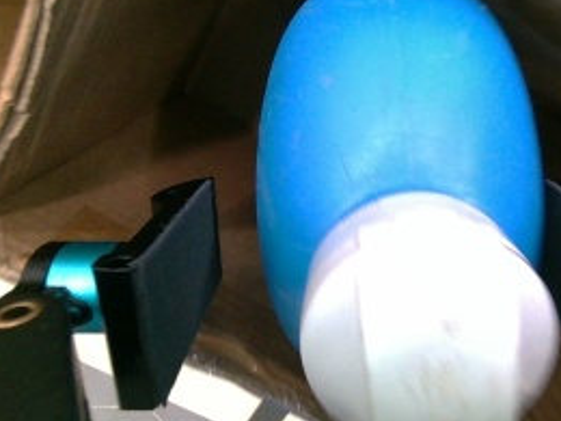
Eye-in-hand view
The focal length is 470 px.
distance camera to pixel (87, 234)	10.9cm
estimated 3D distance, pixel (72, 167) to pixel (87, 234)	2.6cm
farther item, pixel (67, 264) vs pixel (206, 3)	pixel (206, 3)
pixel (210, 398) vs pixel (72, 167) nearer	pixel (72, 167)
deeper of pixel (134, 359) and pixel (22, 208)	pixel (22, 208)
